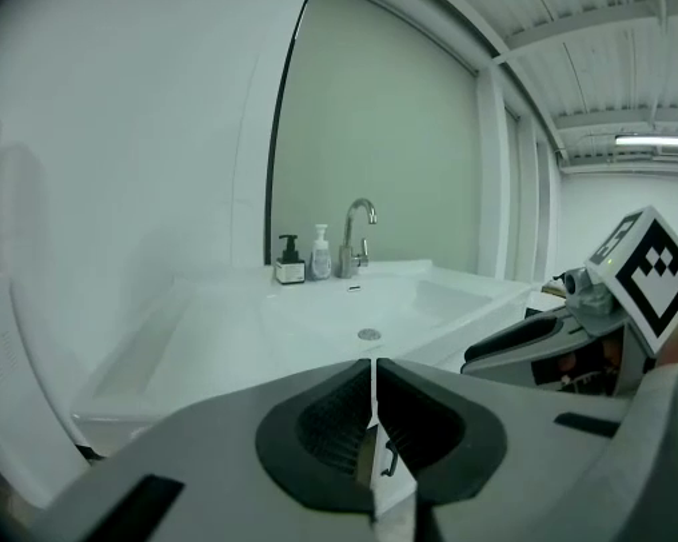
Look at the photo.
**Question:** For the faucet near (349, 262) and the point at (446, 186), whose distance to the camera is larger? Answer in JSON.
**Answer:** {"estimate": "point at (446, 186)"}

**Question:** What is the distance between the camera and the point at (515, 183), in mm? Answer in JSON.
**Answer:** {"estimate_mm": 1571}

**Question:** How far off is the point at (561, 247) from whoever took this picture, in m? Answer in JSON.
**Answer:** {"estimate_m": 2.337}

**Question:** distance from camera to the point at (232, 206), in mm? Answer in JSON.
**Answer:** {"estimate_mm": 561}

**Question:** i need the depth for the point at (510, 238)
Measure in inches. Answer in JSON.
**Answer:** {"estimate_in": 64.7}

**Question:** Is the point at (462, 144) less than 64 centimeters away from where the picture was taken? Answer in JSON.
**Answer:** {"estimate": false}

